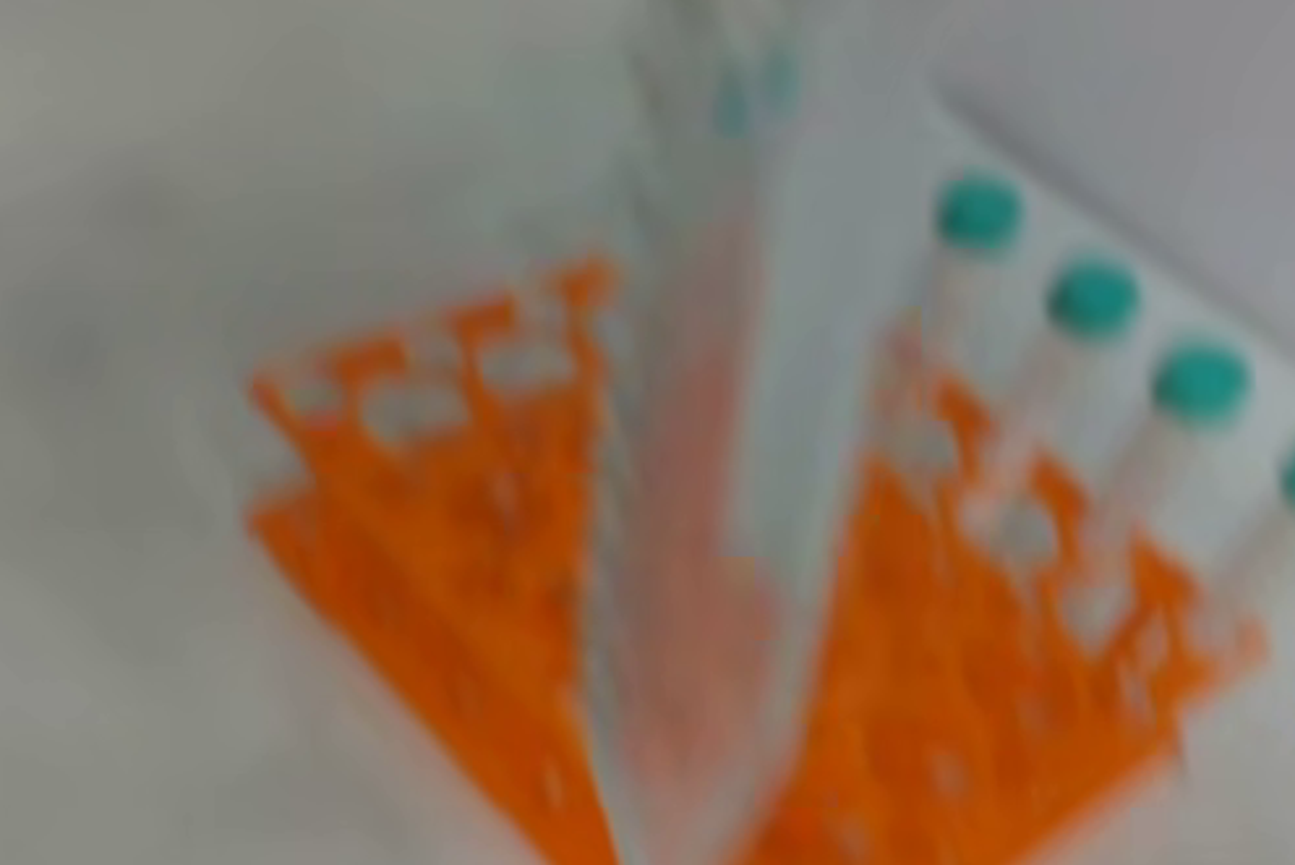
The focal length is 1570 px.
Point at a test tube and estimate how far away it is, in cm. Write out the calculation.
Position in the image: (1097, 296)
Endpoints: (977, 536), (1113, 263)
Apparent size = √((1113 - 977)² + (536 - 263)²) = 305 px
Physical size ≈ 7.5 cm
Distance = focal length × physical size / apparent size = 1570 × 7.5 / 305 = 38.6 cm
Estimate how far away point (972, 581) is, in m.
0.391
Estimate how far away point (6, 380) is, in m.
0.434
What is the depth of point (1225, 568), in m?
0.374
